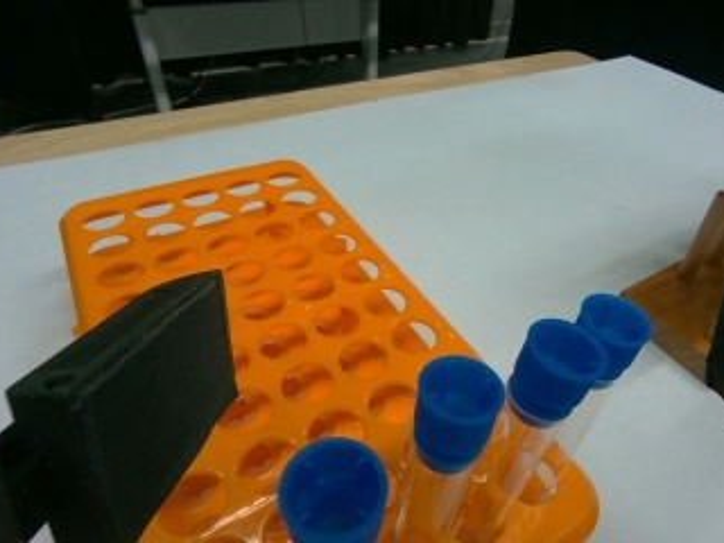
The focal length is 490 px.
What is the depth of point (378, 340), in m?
0.191
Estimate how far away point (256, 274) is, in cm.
21.7
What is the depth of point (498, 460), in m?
0.120
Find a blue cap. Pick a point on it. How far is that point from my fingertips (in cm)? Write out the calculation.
Where the fingertips would meet: at (465, 304), depth ~ 11.4 cm
Blue cap: at (331, 492), depth ~ 7.8 cm
Forward = object depth - fingertip depth = 7.8 - 11.4 = -3.6 cm
Right of the fingertips ~ -2.4 cm
Down from the fingertips ~ 2.8 cm
Distance = sqrt(forward**2 + right**2 + down**2) = sqrt((-3.6)**2 + (-2.4)**2 + 2.8**2) = 5.2 cm
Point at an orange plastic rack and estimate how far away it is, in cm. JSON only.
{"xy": [338, 331], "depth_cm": 20.6}
